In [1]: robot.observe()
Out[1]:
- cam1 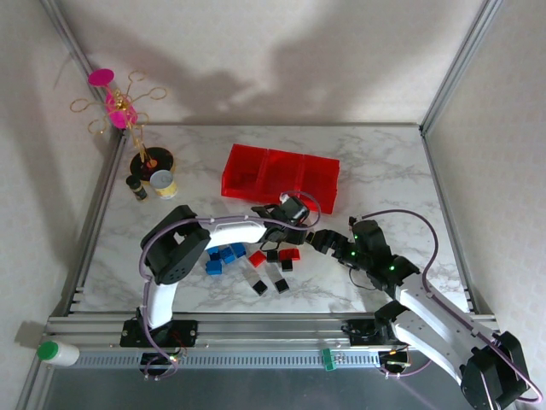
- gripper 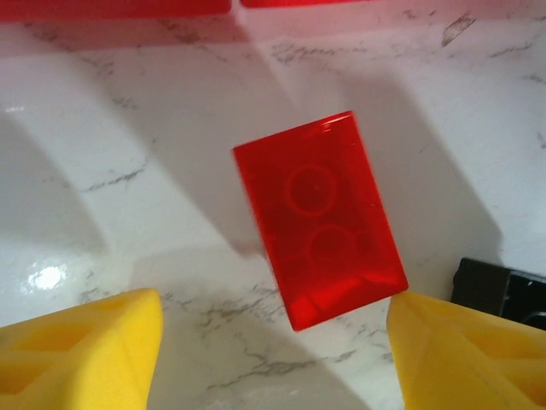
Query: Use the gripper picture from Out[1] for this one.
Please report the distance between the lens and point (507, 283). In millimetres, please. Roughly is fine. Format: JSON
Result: {"estimate_mm": 88}
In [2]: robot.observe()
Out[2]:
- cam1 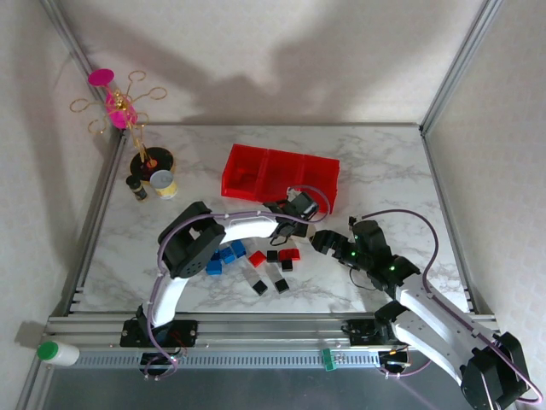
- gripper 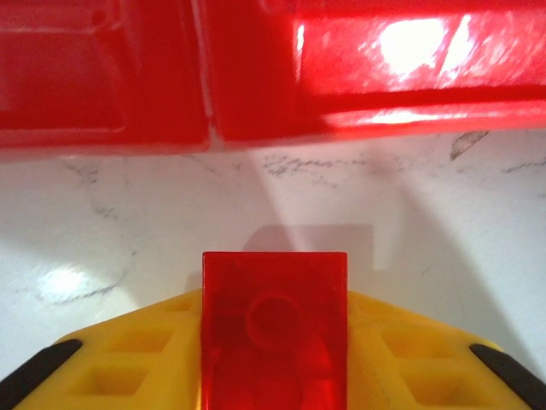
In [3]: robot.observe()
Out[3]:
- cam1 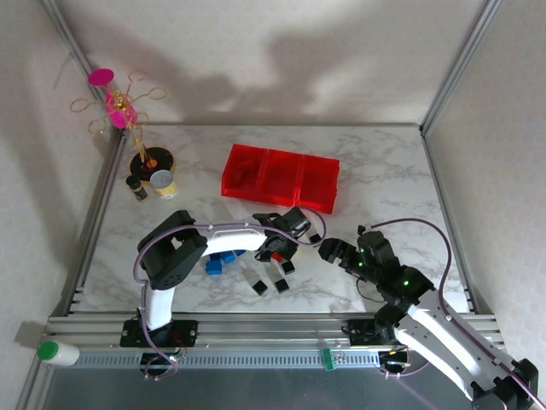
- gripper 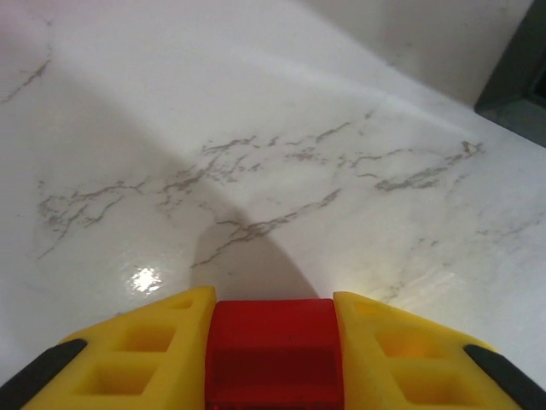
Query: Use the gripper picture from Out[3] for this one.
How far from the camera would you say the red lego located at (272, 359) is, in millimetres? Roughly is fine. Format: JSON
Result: {"estimate_mm": 78}
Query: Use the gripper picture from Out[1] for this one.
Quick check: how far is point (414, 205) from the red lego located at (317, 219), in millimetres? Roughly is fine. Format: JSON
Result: {"estimate_mm": 44}
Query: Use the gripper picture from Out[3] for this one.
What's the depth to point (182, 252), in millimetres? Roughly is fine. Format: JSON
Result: {"estimate_mm": 96}
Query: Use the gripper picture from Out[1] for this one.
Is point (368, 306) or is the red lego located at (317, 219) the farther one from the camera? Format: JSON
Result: {"estimate": "point (368, 306)"}
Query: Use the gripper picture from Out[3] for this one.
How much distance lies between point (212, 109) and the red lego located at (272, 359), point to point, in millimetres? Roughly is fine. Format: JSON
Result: {"estimate_mm": 65}
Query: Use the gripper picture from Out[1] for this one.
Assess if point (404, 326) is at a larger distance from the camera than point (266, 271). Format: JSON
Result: {"estimate": false}
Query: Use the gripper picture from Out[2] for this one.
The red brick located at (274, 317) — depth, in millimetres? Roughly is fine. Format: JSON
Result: {"estimate_mm": 76}
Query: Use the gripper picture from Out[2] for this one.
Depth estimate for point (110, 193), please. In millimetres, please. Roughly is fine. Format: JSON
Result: {"estimate_mm": 96}
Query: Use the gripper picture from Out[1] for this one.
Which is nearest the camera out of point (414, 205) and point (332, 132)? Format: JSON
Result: {"estimate": "point (332, 132)"}
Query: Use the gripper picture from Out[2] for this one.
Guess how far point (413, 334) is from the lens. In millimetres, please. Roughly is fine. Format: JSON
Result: {"estimate_mm": 70}
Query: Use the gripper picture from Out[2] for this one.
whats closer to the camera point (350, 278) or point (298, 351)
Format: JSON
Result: {"estimate": "point (298, 351)"}
